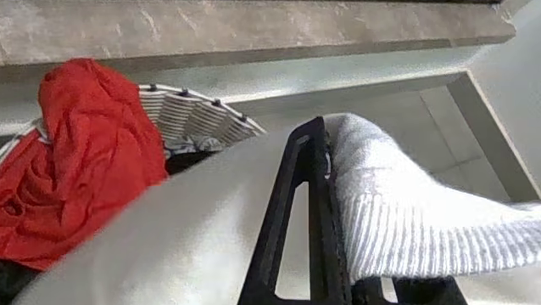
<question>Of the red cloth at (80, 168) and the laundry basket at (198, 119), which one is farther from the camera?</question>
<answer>the laundry basket</answer>
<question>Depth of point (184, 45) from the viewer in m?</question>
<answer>0.776 m</answer>
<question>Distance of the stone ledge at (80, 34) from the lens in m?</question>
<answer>0.697 m</answer>
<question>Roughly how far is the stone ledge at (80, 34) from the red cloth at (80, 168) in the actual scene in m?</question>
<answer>0.245 m</answer>
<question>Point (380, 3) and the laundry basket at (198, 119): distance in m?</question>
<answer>0.553 m</answer>
